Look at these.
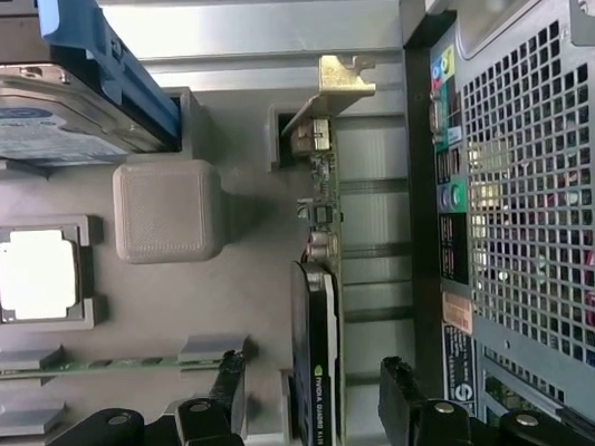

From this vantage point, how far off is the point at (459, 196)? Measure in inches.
8.9

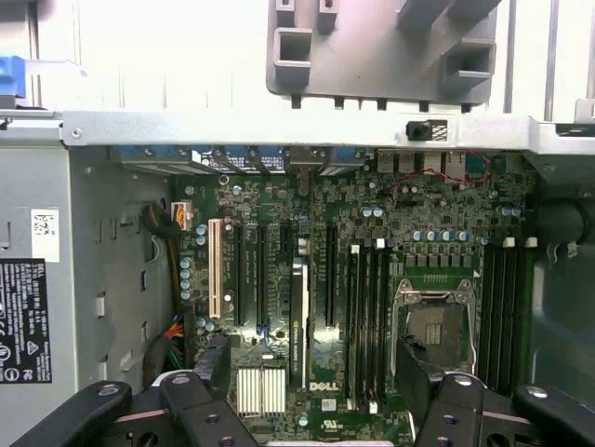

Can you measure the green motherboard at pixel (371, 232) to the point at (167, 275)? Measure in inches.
7.2

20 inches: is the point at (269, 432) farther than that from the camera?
No.

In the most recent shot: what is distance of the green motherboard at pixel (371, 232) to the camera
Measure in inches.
12.7

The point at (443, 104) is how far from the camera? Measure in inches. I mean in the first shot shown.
9.4

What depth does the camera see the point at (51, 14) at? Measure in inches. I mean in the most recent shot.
13.2

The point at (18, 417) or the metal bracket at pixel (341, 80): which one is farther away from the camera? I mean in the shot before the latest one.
point at (18, 417)

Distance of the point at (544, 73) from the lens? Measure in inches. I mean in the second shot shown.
13.4

